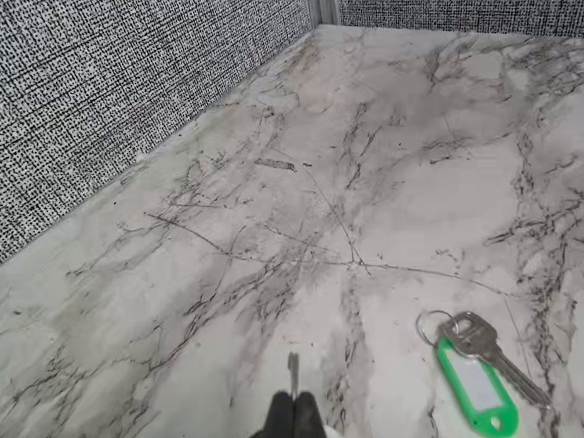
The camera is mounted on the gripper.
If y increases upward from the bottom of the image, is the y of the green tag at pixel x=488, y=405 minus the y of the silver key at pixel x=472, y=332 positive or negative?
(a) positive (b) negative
(b) negative

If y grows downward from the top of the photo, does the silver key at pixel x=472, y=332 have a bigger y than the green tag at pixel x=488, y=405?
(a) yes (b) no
(b) no

